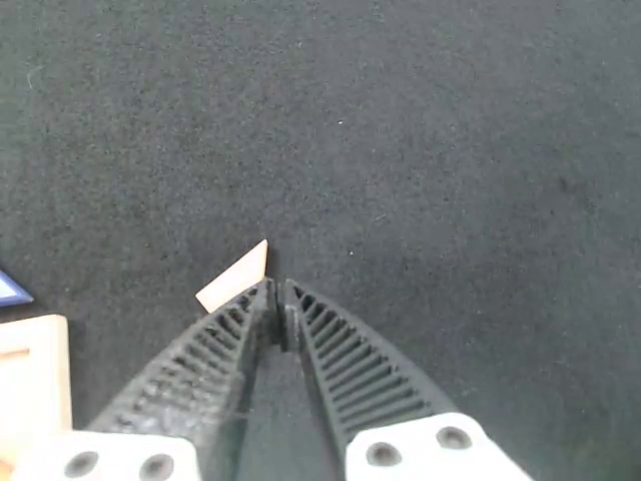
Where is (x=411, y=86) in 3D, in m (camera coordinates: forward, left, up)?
(0.208, -0.044, 0.067)

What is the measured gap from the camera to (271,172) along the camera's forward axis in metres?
0.195

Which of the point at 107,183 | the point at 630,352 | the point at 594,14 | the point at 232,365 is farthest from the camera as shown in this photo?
the point at 594,14

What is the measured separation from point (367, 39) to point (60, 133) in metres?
0.146

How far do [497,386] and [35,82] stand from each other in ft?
0.774

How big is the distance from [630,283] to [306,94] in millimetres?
154

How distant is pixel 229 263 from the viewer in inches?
7.15

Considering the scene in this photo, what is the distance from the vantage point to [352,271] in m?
0.180

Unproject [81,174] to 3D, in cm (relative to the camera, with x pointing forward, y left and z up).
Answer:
(19.5, 9.9, 2.5)

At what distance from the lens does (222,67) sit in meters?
0.212

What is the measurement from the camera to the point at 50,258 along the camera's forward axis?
7.21 inches

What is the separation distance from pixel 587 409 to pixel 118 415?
0.520 ft

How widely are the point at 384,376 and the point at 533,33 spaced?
197 mm

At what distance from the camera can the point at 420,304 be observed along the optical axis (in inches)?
6.92

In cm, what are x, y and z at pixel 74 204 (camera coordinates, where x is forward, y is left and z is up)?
(19.0, 10.0, 1.2)

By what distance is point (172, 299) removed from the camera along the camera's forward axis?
0.581ft

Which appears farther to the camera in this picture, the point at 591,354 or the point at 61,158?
the point at 61,158

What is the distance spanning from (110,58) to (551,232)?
0.210 meters

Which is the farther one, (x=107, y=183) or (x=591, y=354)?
(x=107, y=183)

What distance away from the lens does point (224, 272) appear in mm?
175

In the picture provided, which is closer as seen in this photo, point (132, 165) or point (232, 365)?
point (232, 365)

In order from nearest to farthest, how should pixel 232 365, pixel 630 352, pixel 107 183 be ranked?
pixel 232 365, pixel 630 352, pixel 107 183

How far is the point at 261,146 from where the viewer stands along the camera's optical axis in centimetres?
19.9
